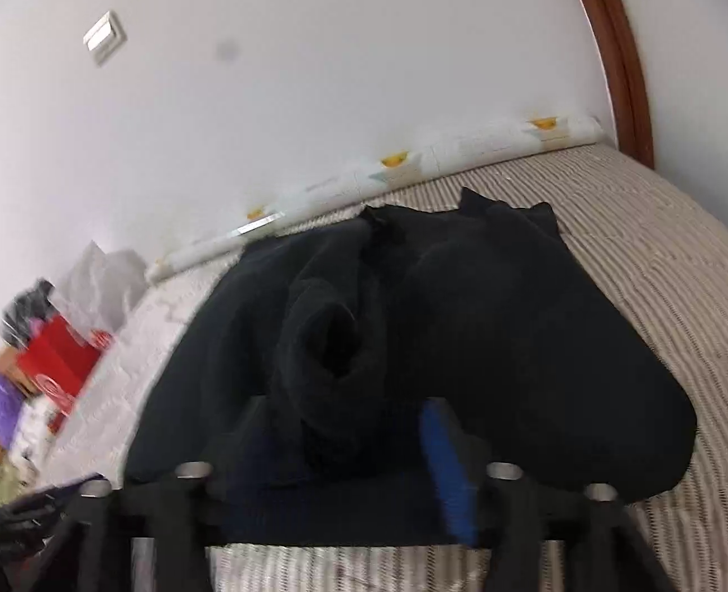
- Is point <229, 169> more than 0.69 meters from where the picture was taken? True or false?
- False.
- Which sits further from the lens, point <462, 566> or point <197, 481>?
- Point <462, 566>.
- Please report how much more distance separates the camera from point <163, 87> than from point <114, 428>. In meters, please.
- About 0.103 meters.
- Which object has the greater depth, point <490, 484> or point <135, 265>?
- Point <135, 265>.
